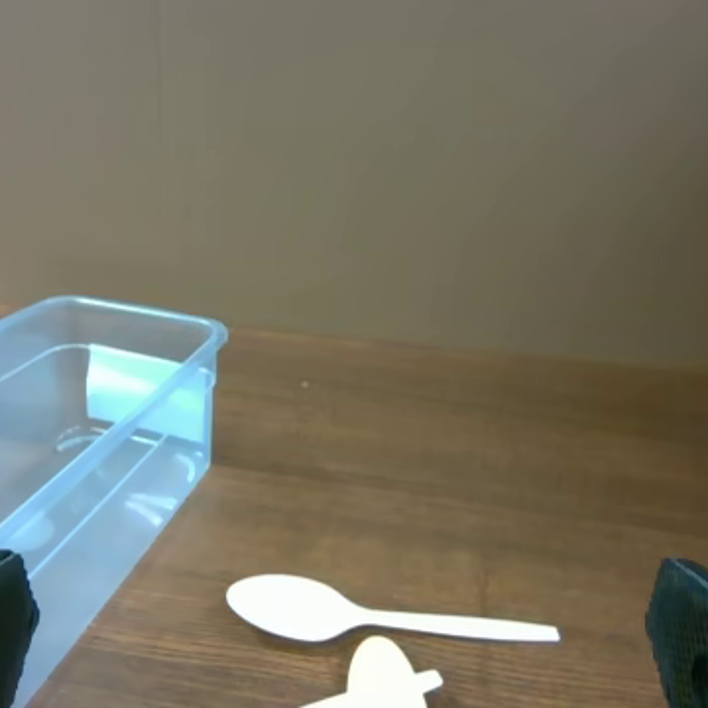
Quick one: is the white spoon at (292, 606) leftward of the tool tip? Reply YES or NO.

YES

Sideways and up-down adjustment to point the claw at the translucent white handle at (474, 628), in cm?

right by 6.7 centimeters, then down by 19.0 centimeters

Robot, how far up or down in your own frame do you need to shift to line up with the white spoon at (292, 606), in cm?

down by 17.1 centimeters

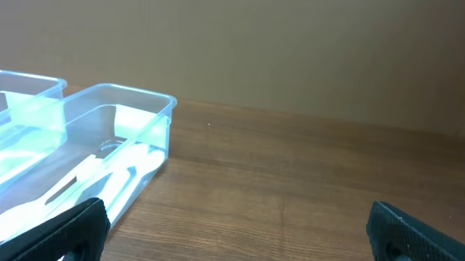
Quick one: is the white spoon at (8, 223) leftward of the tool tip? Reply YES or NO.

YES

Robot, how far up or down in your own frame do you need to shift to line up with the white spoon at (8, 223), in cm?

down by 15.2 centimeters

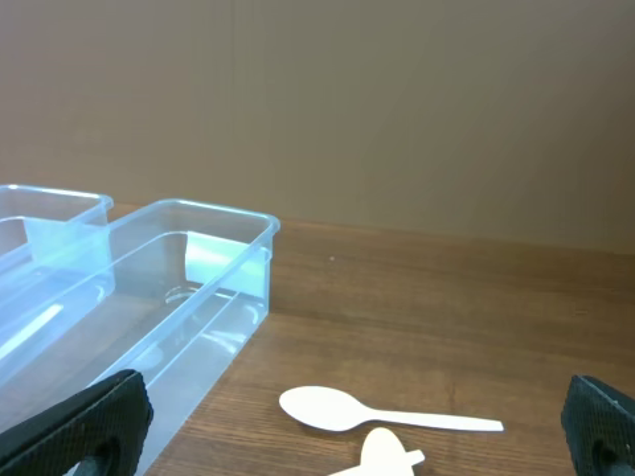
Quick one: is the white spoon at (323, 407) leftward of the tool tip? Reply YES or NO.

YES

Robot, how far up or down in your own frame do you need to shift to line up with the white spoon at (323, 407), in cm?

down by 17.1 centimeters

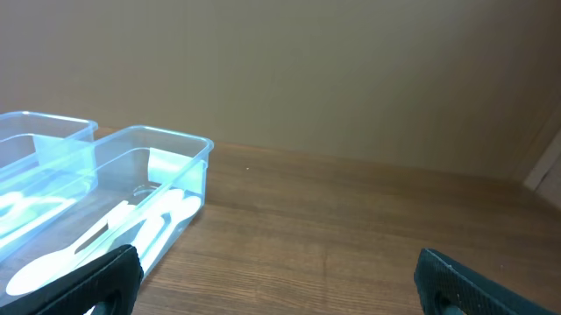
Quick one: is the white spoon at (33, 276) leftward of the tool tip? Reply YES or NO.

YES

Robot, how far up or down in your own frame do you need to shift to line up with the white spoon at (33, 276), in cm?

down by 15.4 centimeters

